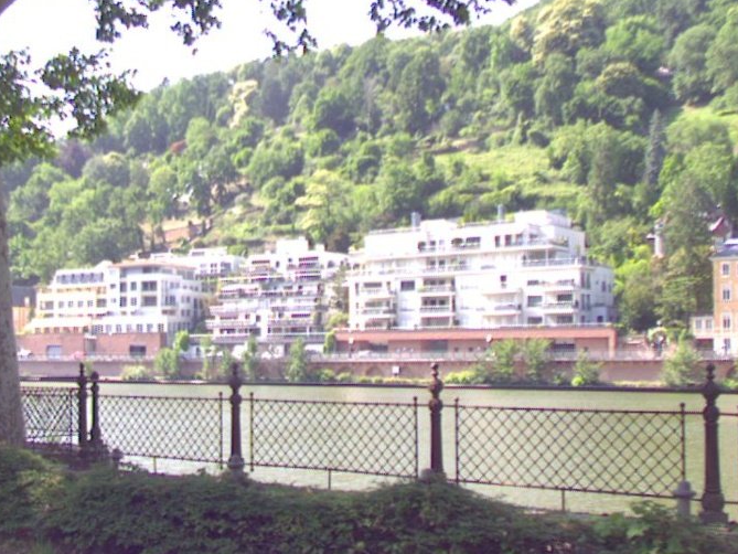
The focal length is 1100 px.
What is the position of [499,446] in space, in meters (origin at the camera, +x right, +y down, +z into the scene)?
(1.16, 1.52, 10.41)

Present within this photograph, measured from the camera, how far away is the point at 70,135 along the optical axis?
68.9ft

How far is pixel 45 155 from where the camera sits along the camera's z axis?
22.3 m

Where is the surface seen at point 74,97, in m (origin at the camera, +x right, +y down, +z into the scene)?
(-5.71, -3.39, 20.89)

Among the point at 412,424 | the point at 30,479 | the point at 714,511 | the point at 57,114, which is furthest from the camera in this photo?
the point at 57,114

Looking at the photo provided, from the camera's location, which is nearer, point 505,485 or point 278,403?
point 505,485

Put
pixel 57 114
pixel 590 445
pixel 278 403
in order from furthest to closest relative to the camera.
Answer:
pixel 57 114 > pixel 278 403 > pixel 590 445

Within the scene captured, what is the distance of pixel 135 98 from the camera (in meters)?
21.6

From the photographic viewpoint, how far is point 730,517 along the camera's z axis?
9.27 metres

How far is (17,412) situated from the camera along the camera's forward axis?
36.7 ft

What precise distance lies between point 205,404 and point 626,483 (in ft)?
15.8

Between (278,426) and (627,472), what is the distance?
370 cm

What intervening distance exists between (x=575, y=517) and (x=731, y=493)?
4.14ft

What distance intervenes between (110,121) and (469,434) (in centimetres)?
1356

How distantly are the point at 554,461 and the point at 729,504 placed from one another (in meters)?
1.44

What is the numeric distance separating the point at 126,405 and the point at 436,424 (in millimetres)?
4210

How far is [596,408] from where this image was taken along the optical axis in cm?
989

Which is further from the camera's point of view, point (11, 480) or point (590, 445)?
point (590, 445)

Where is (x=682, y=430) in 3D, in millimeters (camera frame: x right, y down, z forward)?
(2515, 1237, 9570)

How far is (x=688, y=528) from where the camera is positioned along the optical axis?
932cm

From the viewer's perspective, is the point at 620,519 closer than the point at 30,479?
No

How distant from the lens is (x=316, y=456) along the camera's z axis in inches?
451

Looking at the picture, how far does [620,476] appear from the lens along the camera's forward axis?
32.1 ft
